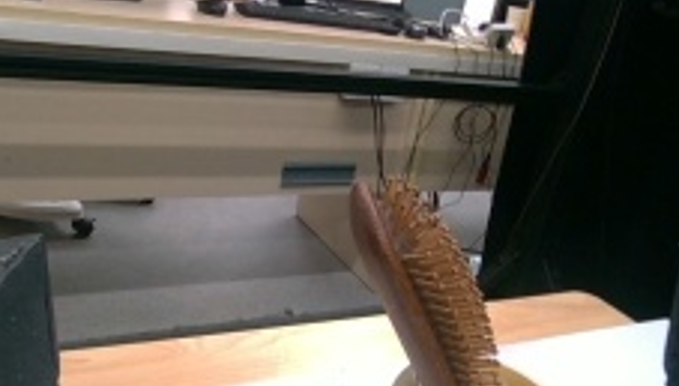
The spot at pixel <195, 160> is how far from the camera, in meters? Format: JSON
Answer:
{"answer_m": 1.53}
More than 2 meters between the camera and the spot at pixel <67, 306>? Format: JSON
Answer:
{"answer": false}
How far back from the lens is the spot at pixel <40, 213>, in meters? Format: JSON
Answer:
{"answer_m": 1.86}
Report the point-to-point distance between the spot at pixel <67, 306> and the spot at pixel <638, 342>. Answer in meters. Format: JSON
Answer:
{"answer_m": 1.34}
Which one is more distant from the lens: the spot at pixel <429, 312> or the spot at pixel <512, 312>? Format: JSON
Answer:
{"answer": "spot at pixel <512, 312>"}
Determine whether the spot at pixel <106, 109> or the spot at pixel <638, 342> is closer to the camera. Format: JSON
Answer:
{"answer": "spot at pixel <638, 342>"}
